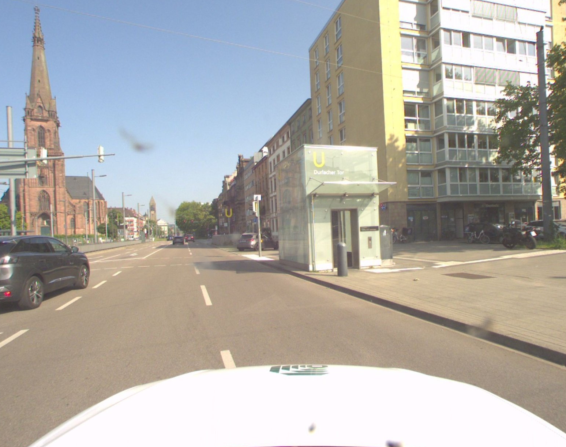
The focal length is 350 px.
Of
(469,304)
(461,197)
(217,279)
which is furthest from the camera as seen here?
(461,197)

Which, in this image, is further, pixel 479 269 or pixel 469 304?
pixel 479 269

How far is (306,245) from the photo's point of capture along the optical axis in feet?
39.9

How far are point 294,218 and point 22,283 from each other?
8.21 meters

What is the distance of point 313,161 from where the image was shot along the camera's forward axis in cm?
1198

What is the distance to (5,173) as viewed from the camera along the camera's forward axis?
59.3ft

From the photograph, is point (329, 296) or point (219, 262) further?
point (219, 262)

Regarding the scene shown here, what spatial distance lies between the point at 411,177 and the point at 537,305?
23.3 m

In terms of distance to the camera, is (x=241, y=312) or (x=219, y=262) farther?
(x=219, y=262)

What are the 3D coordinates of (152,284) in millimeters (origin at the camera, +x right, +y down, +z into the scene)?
(-4143, 1943, 11475)

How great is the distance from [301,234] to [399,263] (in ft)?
16.5

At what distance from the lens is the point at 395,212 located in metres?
27.5

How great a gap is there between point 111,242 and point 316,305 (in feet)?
155

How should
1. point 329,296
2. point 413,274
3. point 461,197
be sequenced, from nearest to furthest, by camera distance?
1. point 329,296
2. point 413,274
3. point 461,197

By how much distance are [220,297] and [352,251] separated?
5820 millimetres

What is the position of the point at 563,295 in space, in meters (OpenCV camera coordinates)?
(5.85, 1.47, 7.17)

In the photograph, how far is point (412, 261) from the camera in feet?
48.9

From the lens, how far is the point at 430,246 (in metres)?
23.3

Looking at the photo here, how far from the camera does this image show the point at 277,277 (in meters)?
11.9

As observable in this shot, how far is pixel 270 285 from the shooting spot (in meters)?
10.3

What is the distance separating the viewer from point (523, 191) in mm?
29314

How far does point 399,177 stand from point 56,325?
25498 millimetres

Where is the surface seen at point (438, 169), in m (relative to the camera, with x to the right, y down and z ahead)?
(12.52, -4.28, 28.06)
